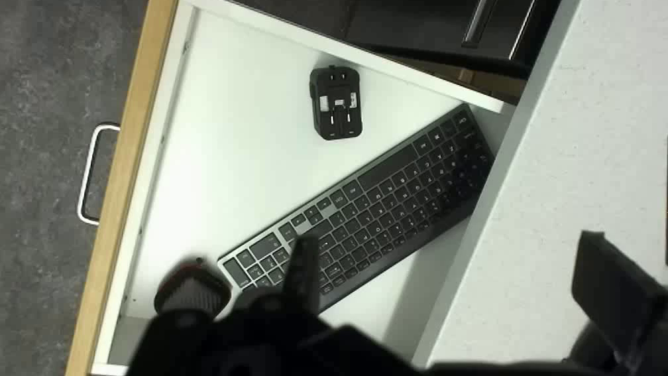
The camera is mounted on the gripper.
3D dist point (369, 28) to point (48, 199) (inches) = 34.9
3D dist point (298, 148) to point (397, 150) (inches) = 4.8
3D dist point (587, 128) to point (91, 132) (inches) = 44.0
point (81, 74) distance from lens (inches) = 46.1
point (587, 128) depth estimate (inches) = 19.6
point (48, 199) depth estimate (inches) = 48.6
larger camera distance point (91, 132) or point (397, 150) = point (91, 132)
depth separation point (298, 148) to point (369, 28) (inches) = 18.7
